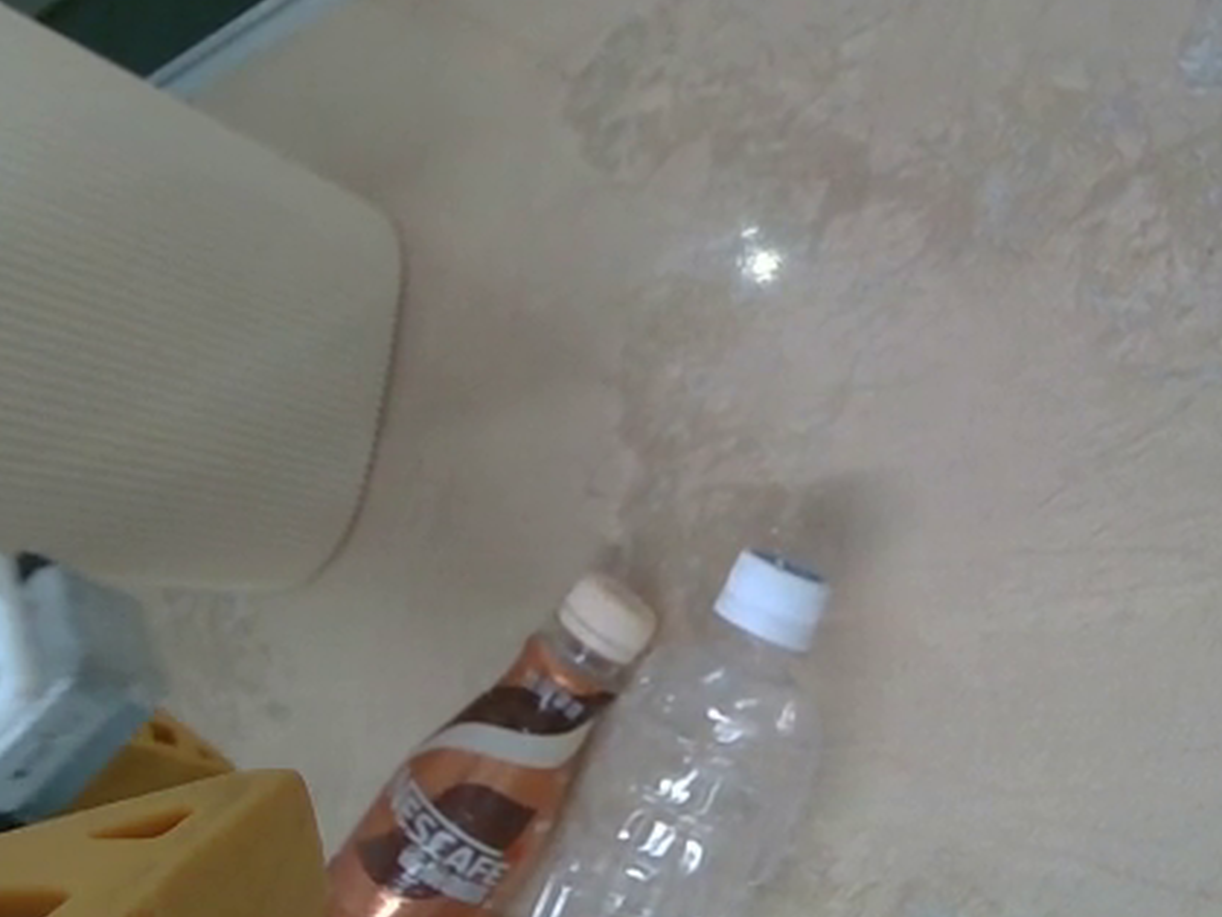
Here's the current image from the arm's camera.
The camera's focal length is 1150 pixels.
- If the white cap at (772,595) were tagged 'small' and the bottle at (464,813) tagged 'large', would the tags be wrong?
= no
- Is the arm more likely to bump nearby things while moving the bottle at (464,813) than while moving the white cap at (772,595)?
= yes
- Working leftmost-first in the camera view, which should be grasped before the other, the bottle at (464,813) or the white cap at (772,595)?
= the bottle
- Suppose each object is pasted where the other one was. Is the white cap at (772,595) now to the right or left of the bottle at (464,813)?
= left
